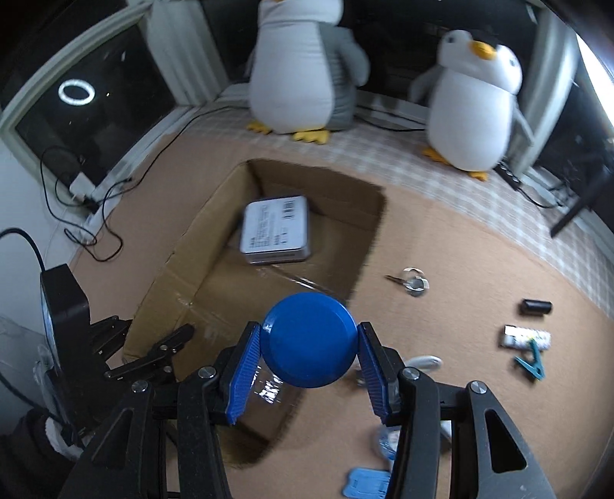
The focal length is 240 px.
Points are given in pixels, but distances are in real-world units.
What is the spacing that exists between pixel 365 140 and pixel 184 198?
297mm

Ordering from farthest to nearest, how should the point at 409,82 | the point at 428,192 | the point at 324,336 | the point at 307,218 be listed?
the point at 409,82, the point at 428,192, the point at 307,218, the point at 324,336

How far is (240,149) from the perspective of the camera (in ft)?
1.16

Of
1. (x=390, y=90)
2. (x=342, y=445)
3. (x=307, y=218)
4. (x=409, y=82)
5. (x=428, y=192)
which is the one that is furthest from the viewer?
(x=390, y=90)

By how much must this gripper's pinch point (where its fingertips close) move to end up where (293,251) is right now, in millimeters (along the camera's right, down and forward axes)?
(-15, -51, 94)

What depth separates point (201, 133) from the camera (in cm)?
40.9

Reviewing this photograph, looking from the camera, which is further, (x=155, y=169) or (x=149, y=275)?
(x=155, y=169)

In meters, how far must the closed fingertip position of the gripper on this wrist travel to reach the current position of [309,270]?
0.11

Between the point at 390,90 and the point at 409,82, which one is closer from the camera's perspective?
the point at 409,82

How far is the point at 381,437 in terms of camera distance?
0.16 meters

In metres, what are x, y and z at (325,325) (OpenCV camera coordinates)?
(0.008, 0.029, 0.113)

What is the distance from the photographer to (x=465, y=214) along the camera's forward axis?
245mm

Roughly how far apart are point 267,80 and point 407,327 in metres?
0.37

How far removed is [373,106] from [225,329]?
0.42 meters

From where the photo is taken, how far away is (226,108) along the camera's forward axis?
444 millimetres

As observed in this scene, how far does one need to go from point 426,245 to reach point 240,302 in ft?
0.69

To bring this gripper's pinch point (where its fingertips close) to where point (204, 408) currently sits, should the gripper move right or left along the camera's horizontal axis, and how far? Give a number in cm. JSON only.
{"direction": "left", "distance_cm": 3.2}

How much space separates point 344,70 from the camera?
0.25 m

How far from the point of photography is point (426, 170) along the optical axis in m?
0.28

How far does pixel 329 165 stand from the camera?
12.05 inches

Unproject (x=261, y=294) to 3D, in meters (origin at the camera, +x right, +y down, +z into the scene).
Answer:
(-0.048, 0.029, 0.238)

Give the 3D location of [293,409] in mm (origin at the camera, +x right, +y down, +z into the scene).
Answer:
(-13, 127, 183)

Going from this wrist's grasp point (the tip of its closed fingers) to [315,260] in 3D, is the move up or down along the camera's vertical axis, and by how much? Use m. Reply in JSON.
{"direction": "up", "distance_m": 0.042}

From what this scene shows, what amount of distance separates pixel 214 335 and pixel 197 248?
0.09 m

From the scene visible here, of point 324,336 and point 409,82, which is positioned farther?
point 409,82

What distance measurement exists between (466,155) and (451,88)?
93 millimetres

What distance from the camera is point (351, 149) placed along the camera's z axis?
0.32 metres
